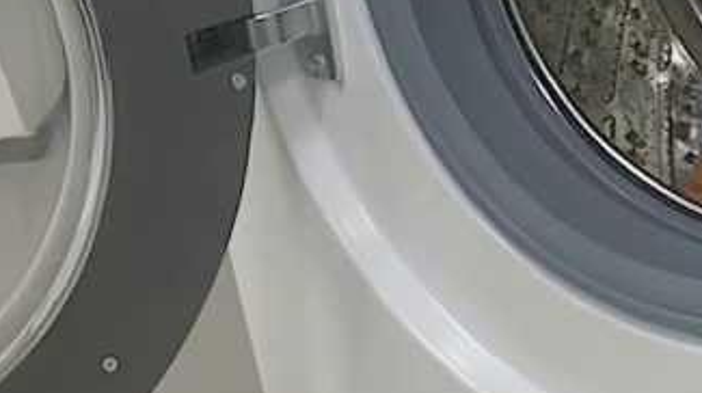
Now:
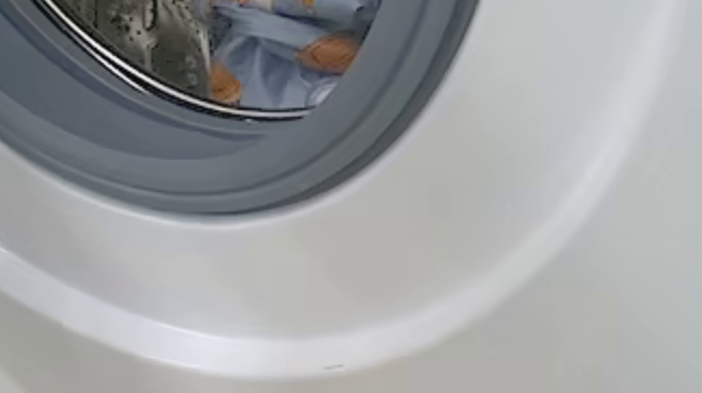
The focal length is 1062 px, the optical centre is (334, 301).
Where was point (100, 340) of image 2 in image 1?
out of view
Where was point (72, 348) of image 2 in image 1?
out of view
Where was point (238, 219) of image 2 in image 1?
out of view
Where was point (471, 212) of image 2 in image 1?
out of view
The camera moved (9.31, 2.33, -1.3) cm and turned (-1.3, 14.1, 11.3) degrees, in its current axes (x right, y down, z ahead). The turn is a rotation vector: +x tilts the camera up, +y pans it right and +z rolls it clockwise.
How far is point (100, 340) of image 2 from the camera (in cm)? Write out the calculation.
In image 1: out of view, so can't triangulate
Depth by eye: about 52.4 cm
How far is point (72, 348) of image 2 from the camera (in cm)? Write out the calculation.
In image 1: out of view, so can't triangulate
Depth by eye: about 54.1 cm
